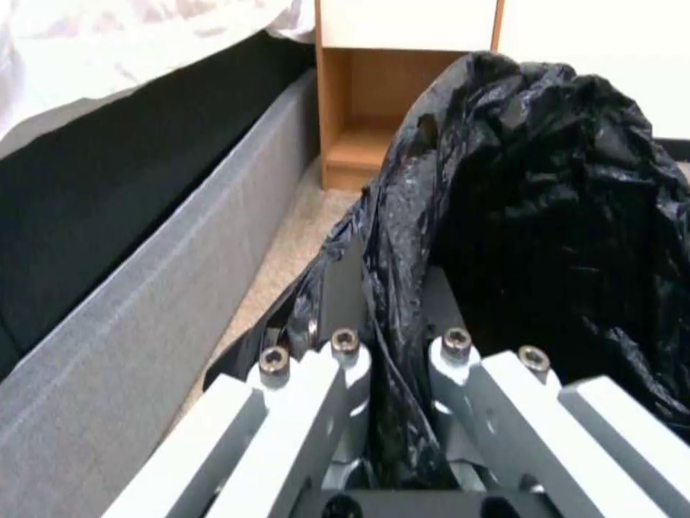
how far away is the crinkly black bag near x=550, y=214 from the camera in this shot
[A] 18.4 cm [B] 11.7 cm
[A]

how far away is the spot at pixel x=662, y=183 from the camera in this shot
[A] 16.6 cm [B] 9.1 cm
[A]

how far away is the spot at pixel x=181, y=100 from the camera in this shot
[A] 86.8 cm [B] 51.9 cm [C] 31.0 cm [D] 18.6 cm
[B]

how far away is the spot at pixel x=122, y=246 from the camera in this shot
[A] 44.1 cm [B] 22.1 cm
[A]

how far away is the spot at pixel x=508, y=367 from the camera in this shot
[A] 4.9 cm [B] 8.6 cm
[B]

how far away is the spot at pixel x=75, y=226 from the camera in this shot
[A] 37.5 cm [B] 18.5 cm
[A]

